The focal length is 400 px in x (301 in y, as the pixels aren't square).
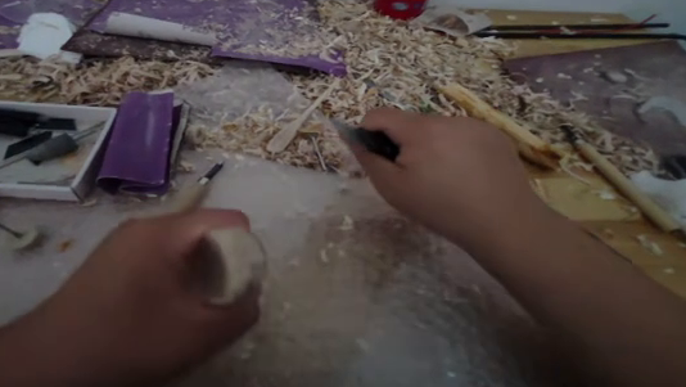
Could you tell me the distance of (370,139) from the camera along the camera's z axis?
0.214 m

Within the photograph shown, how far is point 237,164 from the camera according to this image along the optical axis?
32.1cm

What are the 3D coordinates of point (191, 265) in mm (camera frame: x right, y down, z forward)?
(-60, 37, 170)

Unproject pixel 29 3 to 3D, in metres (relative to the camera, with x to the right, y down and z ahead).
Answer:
(-0.377, -0.288, 0.369)

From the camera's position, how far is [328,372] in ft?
0.848

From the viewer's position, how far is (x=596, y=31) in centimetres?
55.2

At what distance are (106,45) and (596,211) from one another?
473mm

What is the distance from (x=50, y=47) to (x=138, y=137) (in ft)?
0.662

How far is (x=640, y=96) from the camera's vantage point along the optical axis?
48.6 centimetres

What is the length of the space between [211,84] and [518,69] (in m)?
0.344

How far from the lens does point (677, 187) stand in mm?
380

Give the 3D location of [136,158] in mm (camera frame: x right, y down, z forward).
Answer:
(-147, -28, 273)

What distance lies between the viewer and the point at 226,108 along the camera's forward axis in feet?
1.158

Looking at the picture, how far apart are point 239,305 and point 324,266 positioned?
0.432 ft

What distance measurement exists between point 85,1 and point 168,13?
12.8 centimetres

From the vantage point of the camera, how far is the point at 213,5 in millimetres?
423

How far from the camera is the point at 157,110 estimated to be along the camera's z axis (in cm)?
30.0
